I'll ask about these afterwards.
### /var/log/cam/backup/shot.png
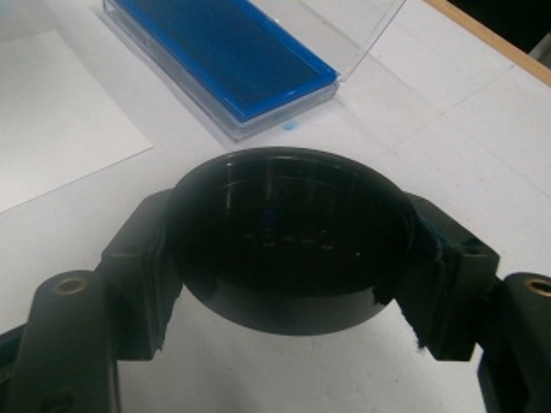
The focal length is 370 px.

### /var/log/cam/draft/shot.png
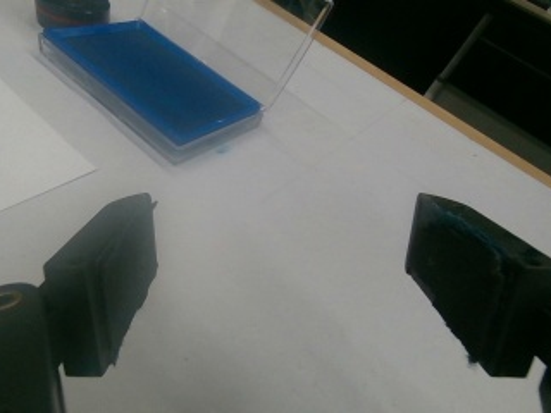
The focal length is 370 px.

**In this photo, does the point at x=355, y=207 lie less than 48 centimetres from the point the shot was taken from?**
yes

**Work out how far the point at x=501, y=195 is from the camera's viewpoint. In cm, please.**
34.0

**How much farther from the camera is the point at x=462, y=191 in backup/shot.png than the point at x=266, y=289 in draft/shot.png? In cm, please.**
5.0

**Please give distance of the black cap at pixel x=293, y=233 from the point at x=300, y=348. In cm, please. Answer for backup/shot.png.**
5.6

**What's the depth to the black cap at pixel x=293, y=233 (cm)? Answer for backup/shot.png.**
11.7

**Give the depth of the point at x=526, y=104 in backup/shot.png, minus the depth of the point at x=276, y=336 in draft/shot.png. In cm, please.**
15.4

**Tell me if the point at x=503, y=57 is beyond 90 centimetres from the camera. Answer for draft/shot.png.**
yes

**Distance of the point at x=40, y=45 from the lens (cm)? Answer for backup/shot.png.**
20.1

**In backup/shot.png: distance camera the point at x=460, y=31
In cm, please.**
37.2

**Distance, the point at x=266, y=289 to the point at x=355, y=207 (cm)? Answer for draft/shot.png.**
10.0

